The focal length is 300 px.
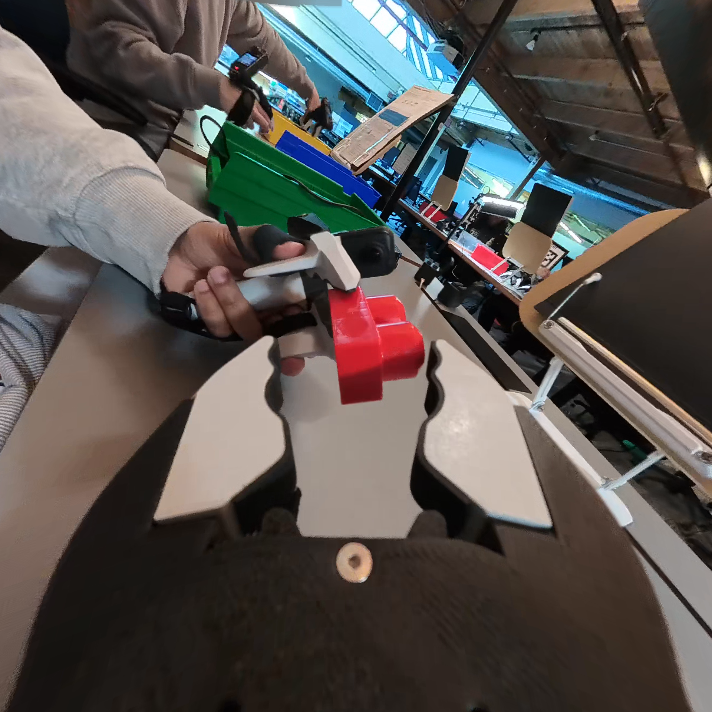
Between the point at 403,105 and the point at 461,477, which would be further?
the point at 403,105

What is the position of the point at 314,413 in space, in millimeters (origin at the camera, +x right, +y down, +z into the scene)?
(-37, 50, 262)

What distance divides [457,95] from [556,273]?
1.47 meters

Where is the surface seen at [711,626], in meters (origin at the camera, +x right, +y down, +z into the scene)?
(0.388, 0.296, 0.326)

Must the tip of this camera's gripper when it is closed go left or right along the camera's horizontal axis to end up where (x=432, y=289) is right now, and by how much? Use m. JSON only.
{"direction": "right", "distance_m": 0.214}

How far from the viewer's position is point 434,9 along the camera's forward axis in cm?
470.6

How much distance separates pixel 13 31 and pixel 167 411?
108.8 cm

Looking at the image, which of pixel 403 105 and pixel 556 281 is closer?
pixel 556 281

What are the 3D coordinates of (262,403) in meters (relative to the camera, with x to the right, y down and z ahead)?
(-0.028, 0.014, 0.089)

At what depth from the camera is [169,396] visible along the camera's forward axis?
206 millimetres

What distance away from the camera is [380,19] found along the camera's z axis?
16.031 ft

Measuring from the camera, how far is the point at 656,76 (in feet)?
11.76

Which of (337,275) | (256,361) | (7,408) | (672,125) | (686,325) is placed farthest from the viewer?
(672,125)

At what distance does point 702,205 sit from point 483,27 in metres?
6.74

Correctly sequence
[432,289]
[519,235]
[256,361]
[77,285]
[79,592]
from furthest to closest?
[519,235] > [432,289] > [77,285] > [256,361] > [79,592]

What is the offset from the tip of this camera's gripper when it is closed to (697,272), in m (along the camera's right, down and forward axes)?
(0.386, -0.087, 0.192)

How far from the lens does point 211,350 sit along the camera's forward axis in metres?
0.26

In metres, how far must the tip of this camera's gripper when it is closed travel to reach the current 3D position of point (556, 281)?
0.41

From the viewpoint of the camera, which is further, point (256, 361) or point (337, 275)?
point (337, 275)

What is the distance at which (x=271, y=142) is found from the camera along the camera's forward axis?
122.2 cm

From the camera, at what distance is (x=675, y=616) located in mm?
308

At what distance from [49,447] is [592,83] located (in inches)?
266.90

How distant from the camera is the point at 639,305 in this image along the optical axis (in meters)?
0.35

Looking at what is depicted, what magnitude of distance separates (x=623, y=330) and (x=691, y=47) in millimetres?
3450

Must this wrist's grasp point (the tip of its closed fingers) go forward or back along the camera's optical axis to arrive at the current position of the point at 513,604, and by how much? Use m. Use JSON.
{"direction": "back", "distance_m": 0.100}

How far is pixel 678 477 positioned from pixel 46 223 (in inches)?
164.61

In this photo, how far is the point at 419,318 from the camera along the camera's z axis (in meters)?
0.59
